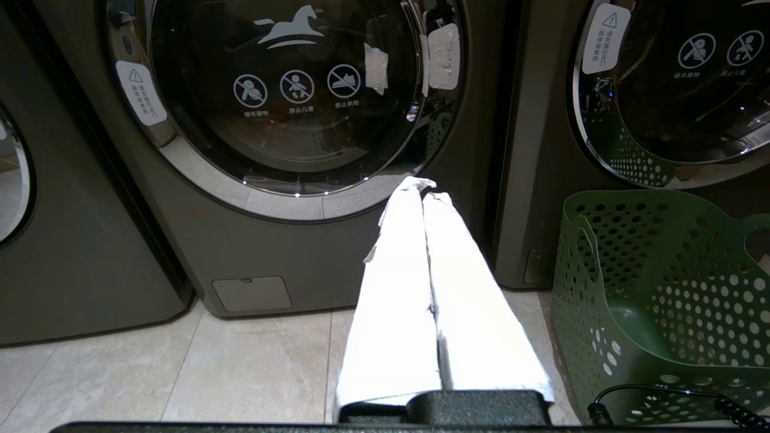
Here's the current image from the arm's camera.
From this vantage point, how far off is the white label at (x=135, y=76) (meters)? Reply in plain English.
From the lens, the white label at (x=135, y=76) is about 0.580 m away.
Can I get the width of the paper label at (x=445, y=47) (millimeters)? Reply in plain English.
A gripper closing on the paper label at (x=445, y=47) needs an opening of about 49 mm.
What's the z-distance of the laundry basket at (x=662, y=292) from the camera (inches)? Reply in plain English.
From the lens, the laundry basket at (x=662, y=292) is about 32.7 in away.
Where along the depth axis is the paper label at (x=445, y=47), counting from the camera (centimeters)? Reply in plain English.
The paper label at (x=445, y=47) lies at roughly 61.2 cm from the camera.
